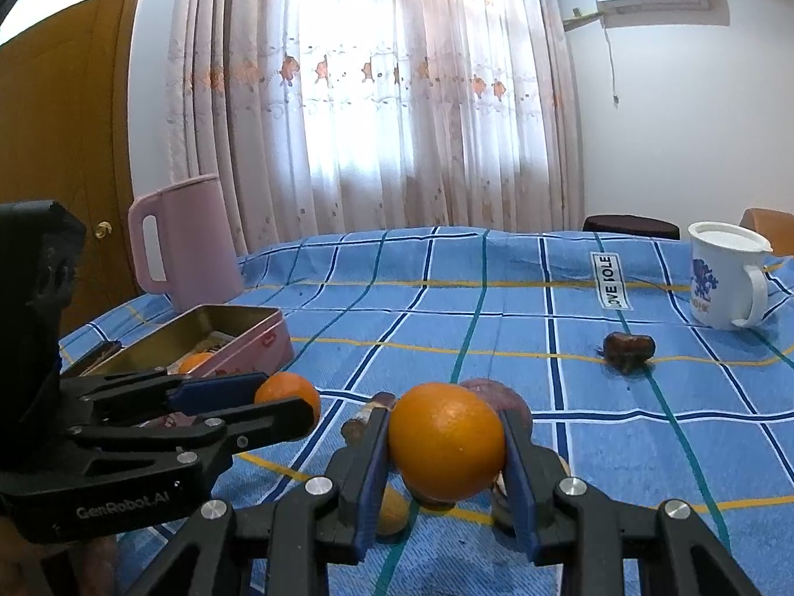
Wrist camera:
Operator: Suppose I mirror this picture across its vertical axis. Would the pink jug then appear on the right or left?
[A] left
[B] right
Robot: B
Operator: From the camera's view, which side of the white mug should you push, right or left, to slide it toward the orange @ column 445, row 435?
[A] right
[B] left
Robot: A
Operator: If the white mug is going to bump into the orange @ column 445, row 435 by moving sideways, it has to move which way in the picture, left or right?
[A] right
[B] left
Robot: B
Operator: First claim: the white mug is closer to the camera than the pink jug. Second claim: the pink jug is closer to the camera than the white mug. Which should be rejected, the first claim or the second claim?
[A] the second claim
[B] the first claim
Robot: A
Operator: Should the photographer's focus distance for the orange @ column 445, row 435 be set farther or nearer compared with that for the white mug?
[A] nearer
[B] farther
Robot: A
